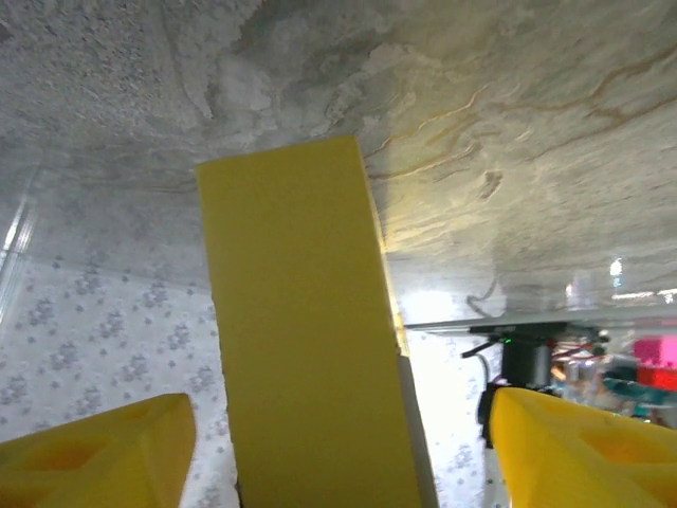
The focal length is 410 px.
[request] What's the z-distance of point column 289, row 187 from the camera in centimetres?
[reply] ~7 cm.
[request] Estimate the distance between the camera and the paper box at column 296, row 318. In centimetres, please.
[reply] ~7 cm.
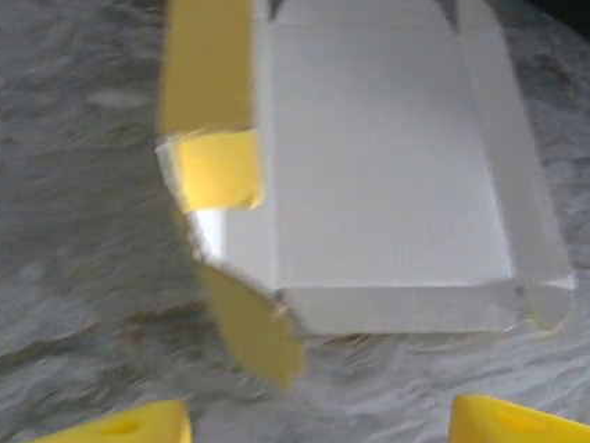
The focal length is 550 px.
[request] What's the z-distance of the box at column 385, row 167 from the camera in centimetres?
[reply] ~32 cm.
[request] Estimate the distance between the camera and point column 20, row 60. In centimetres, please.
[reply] ~33 cm.
